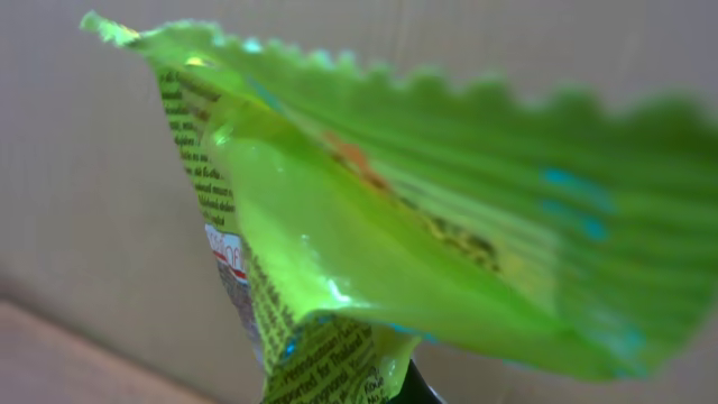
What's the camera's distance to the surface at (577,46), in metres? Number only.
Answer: 0.154
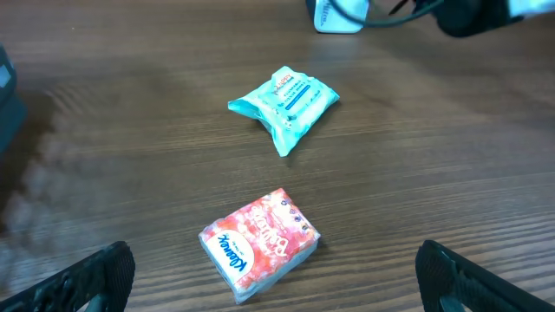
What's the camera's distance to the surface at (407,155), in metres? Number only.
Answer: 0.307
